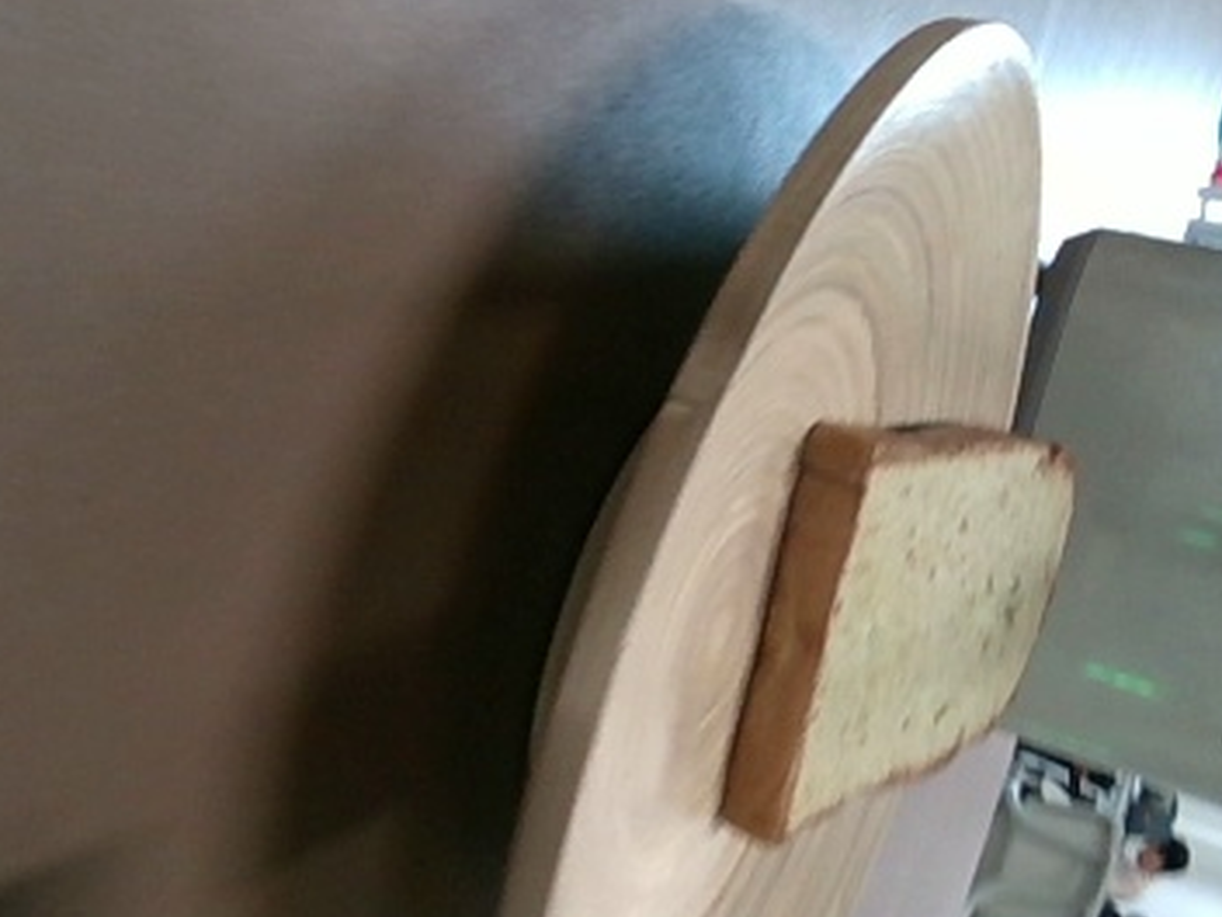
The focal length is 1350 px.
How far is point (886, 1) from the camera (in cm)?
34.4
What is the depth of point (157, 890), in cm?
19.2
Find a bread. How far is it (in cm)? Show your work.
Pixel: (918, 554)
Edge pixels: (860, 794), (950, 426)
Span in pixels = sqrt((950 - 860)^2 + (794 - 426)^2) = 379 px
Actual span ≈ 10.5 cm
Depth = focal length * actual span / span in pixels = 1350 * 10.5 / 379 = 37.4 cm
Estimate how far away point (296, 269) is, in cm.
17.7
